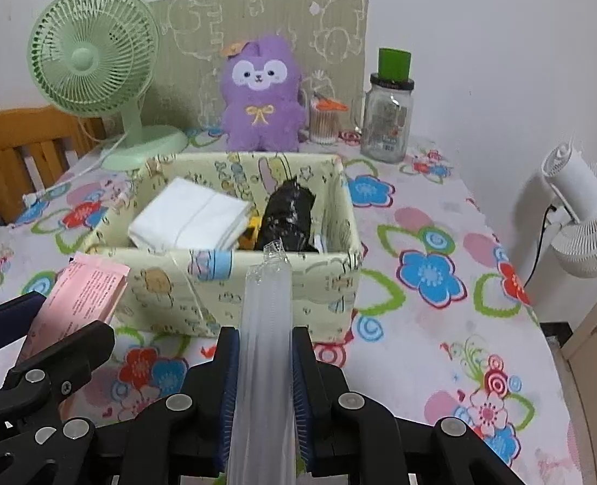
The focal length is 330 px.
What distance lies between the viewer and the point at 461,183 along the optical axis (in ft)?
1.629

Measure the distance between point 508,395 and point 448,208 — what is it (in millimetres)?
275

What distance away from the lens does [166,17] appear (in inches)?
19.34

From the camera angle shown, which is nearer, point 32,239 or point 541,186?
point 32,239

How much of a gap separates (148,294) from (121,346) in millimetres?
77

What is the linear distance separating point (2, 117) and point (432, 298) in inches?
38.02

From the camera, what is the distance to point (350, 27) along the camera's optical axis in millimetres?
511

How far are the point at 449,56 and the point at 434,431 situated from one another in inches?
26.08

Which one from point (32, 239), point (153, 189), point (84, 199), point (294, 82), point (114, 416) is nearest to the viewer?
point (114, 416)

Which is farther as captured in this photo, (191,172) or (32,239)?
(32,239)

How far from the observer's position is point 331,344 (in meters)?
0.266

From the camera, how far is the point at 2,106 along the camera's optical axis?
1.800 ft

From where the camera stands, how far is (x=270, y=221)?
0.280m

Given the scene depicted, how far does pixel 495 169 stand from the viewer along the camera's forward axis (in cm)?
66.4

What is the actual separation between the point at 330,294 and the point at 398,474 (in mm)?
169

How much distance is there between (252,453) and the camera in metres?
0.085

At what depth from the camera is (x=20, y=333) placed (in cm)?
10.9

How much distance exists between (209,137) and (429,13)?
48.8 centimetres

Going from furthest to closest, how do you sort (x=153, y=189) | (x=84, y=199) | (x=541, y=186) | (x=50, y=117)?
(x=541, y=186), (x=50, y=117), (x=84, y=199), (x=153, y=189)

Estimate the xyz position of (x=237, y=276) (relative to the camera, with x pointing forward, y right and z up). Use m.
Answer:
(0.207, -0.038, -0.022)

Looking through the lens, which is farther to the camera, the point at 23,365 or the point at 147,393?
the point at 147,393

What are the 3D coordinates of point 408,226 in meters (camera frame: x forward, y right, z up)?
(0.397, 0.136, 0.020)

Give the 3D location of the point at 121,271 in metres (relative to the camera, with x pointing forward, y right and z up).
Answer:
(0.135, -0.080, -0.013)
